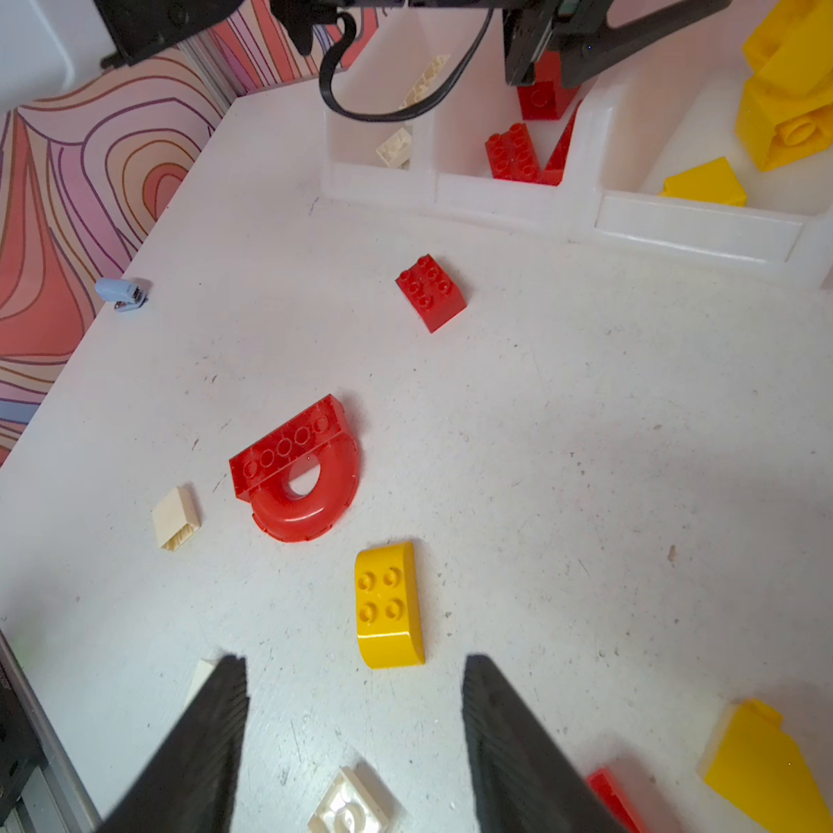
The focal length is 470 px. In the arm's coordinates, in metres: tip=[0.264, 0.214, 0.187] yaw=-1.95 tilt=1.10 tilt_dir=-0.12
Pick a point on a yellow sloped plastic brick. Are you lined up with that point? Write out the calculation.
Yellow sloped plastic brick: pixel (755, 768)
Going straight down, the gripper lands at: (516, 715)
Error right in the picture ≈ 0.084 m
Error up in the picture ≈ -0.017 m
Picture right, in the arm's axes = (cos(yaw), sin(yaw)) = (cos(-1.95), sin(-1.95)) = (-0.370, -0.929)
Picture up, in the arm's axes = (-sin(yaw), cos(yaw)) = (0.929, -0.370)
Move = error right * picture right + error up * picture up = 0.084 * (-0.370, -0.929) + (-0.017) * (0.929, -0.370) = (-0.047, -0.072) m
New position = tip + move = (0.264, 0.214) + (-0.047, -0.072) = (0.217, 0.142) m
Length of the move = sqrt((-0.047)^2 + (-0.072)^2) = 0.086 m
Lined up (within 0.02 m)? 0.086 >= 0.02, so no
